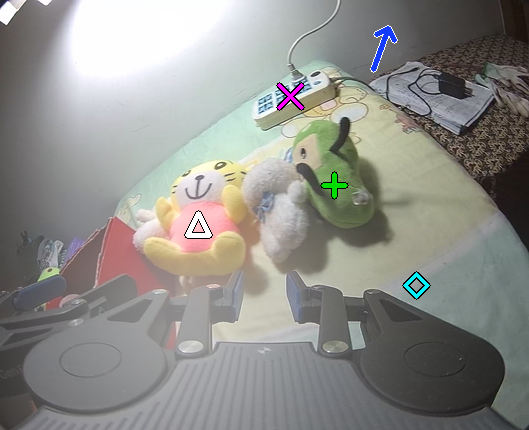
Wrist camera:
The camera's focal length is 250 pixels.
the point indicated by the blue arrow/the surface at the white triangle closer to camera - the surface at the white triangle
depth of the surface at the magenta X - 430 millimeters
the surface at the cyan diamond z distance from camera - 184 millimeters
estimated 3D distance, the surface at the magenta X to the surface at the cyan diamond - 389 millimeters
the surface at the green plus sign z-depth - 223 millimeters
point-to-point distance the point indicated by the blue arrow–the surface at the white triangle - 722 millimeters
